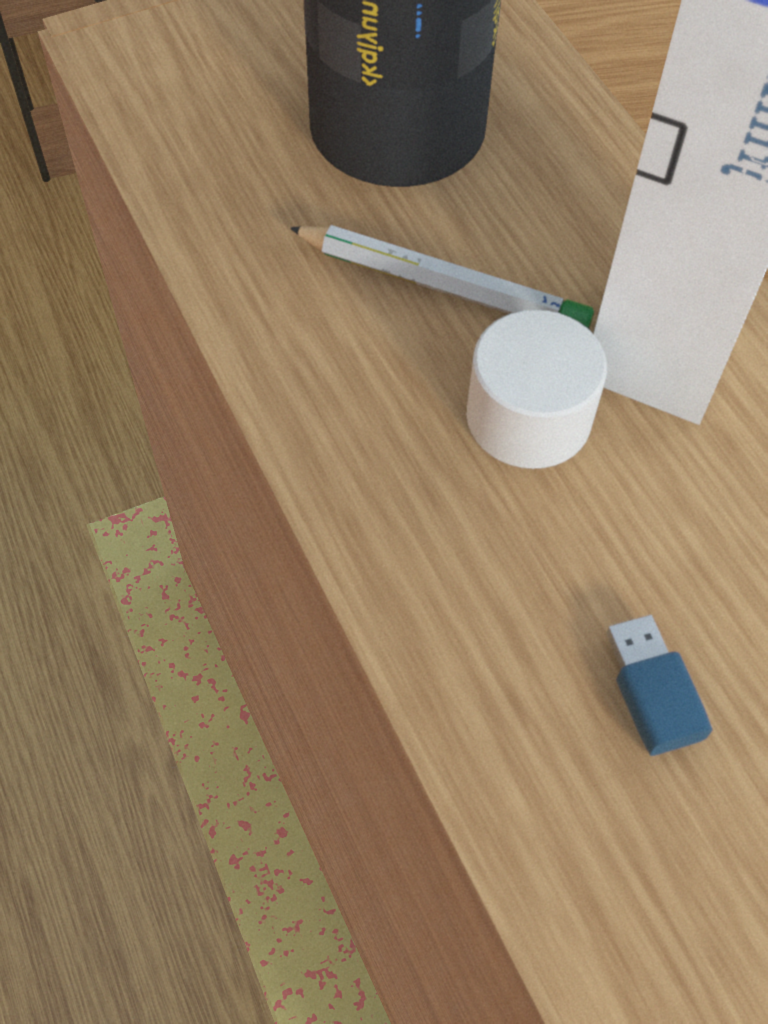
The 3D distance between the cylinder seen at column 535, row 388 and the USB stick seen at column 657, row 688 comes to 8 cm.
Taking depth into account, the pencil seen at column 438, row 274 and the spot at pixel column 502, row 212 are 4 cm apart.
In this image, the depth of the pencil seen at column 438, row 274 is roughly 37 cm.
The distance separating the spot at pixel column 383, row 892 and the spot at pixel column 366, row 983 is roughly 24 cm.
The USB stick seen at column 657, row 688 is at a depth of 30 cm.
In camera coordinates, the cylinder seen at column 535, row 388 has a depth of 33 cm.
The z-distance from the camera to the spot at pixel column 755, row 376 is 36 cm.
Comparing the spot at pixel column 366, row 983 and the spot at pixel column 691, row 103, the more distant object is the spot at pixel column 366, row 983.
